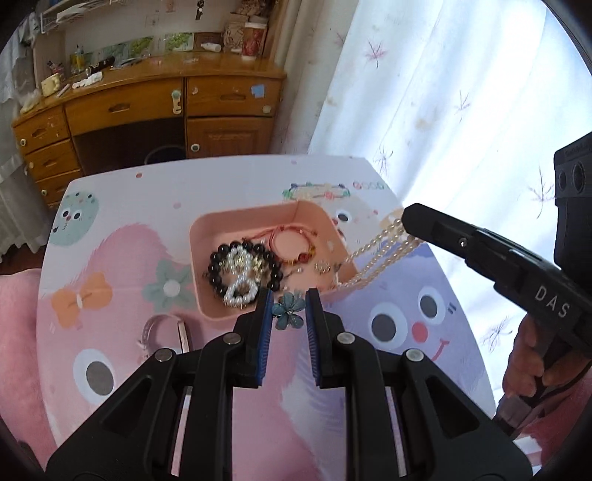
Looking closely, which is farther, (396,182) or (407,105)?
(396,182)

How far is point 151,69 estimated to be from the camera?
53.6 cm

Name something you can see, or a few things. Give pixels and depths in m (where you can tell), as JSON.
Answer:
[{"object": "red cord bracelet", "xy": [292, 241]}, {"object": "pearl necklace", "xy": [377, 255]}, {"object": "cartoon-print table", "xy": [130, 207], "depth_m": 0.287}, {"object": "white pearl bracelet", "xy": [241, 292]}, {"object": "small blue flower ornament", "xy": [288, 313], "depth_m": 0.128}, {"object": "wooden desk", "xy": [148, 111], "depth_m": 0.595}]

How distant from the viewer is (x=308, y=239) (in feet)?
1.061

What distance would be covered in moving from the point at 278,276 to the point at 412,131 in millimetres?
360

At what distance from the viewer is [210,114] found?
703 mm

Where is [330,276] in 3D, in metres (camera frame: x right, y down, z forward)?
(0.054, 0.059, 0.295)

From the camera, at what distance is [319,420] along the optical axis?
0.183 m

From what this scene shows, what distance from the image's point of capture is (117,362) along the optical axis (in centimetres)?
16.5

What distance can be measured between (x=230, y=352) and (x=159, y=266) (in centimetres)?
23.0

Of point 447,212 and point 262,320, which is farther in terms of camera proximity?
point 447,212

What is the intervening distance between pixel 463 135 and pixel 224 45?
3.594ft

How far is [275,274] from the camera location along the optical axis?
0.262 m

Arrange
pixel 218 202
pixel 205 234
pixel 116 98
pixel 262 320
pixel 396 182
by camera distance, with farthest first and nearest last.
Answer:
1. pixel 116 98
2. pixel 396 182
3. pixel 218 202
4. pixel 205 234
5. pixel 262 320

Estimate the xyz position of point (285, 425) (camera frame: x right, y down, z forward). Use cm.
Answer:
(-0.5, 20.2, 17.4)

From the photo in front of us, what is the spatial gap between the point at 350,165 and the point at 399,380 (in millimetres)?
477

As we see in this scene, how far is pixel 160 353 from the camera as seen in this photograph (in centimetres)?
6.4

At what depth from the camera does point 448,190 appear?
328 mm
